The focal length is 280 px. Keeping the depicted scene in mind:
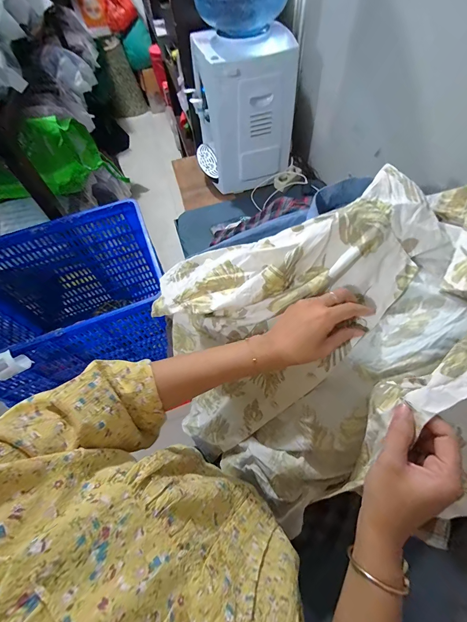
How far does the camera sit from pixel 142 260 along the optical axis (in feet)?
3.69

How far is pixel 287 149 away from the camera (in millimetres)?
1035

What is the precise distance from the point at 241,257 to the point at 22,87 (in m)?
1.13

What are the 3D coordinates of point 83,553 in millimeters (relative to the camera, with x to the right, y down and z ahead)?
(-99, 160, 183)

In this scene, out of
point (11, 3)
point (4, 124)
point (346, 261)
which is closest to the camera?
point (346, 261)

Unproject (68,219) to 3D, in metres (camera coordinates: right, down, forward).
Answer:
(-0.520, -0.290, 0.875)

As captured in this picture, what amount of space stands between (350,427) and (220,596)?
0.23 m

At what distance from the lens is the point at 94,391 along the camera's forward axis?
0.978ft

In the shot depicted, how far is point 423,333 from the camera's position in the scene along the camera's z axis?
32.9 cm

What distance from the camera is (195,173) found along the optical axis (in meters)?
1.26

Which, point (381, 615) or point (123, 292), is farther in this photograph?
point (123, 292)

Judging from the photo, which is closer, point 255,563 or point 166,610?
point 166,610

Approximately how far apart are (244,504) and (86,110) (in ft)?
7.56

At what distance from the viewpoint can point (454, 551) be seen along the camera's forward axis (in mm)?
494

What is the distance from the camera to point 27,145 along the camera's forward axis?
997mm

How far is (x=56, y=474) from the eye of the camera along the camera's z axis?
0.729ft

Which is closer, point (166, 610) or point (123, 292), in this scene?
point (166, 610)

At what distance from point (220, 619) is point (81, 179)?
1.38 meters

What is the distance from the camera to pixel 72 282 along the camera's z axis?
1.09 meters

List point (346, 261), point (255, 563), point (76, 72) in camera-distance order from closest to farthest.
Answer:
point (255, 563) < point (346, 261) < point (76, 72)

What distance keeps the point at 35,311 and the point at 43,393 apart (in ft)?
3.32

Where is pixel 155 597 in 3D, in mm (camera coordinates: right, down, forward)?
(-53, 194, 187)

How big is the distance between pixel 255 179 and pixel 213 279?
0.80m
